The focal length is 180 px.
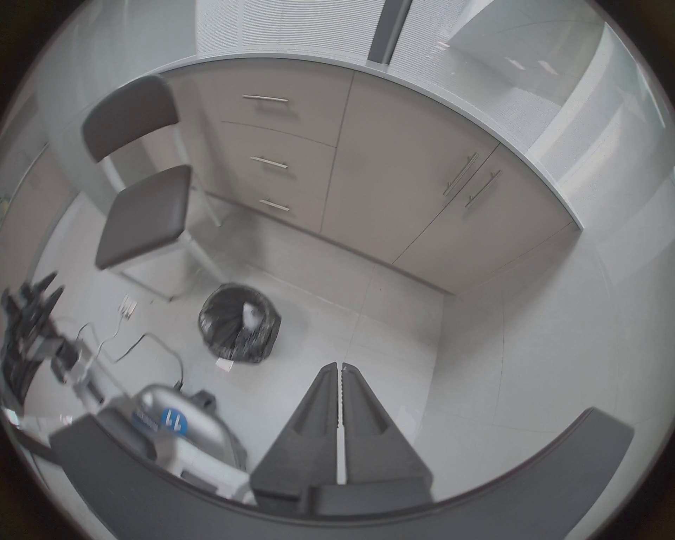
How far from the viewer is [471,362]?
0.597 m

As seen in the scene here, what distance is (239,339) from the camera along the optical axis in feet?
1.653

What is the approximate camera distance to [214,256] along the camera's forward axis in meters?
0.831

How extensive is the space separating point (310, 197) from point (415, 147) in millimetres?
426

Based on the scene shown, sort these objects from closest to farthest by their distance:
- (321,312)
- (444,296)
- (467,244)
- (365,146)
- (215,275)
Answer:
(365,146), (467,244), (215,275), (321,312), (444,296)

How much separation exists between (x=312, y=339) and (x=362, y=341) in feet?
0.755

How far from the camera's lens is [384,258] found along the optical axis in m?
0.853

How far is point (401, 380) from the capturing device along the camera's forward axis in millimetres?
757

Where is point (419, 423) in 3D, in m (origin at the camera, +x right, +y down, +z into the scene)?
(0.407, 0.747, 0.677)

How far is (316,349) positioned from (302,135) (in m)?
0.803

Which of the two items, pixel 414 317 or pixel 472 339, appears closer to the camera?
pixel 472 339

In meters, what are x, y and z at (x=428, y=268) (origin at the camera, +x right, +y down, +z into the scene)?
(0.423, -0.012, 0.782)

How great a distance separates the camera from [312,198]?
685mm

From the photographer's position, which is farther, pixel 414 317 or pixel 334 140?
pixel 414 317

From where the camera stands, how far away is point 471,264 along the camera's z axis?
0.644 m

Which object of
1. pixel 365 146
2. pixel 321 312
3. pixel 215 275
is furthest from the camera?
pixel 321 312

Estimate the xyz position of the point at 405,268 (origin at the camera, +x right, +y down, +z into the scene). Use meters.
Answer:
(0.336, -0.011, 0.851)

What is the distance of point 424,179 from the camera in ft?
1.490

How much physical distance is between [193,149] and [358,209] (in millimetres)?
821

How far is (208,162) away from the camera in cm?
66.6

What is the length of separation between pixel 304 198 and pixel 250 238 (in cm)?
41.3

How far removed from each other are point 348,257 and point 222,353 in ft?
2.388
